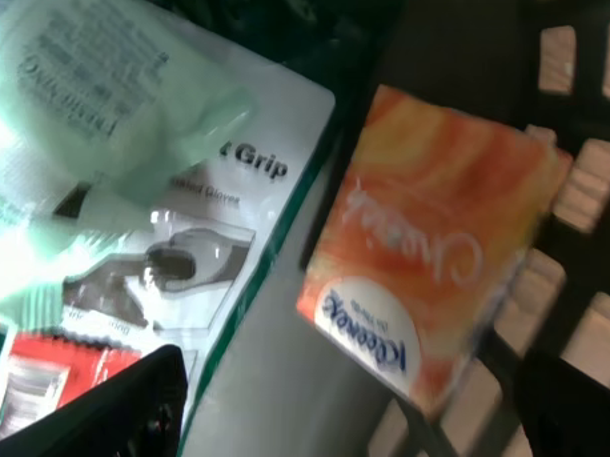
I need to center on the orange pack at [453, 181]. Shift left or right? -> I'm going with right.
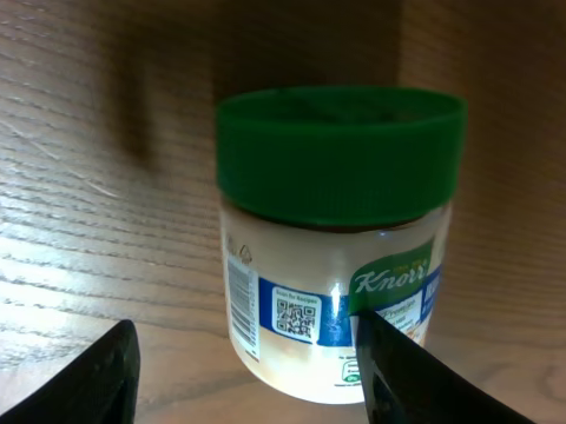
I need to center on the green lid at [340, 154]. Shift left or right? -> I'm going with right.
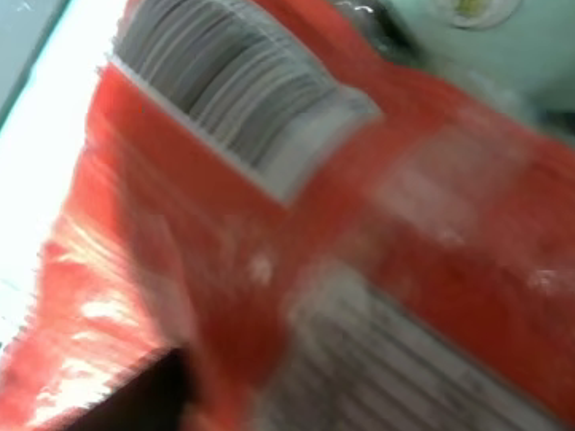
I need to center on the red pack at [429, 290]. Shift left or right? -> I'm going with right.
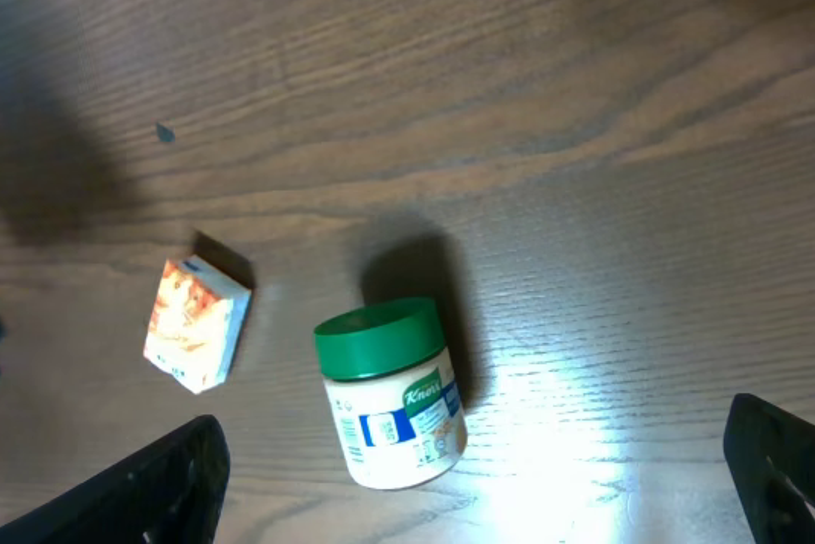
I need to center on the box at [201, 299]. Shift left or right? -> I'm going with left.
